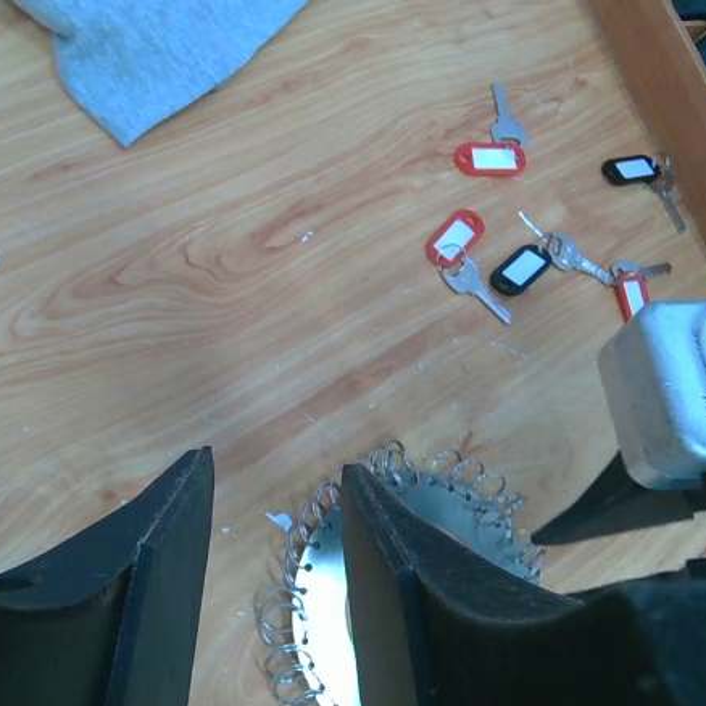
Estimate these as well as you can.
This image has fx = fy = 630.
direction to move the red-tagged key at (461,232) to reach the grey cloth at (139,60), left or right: left
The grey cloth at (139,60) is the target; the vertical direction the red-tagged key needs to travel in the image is up.
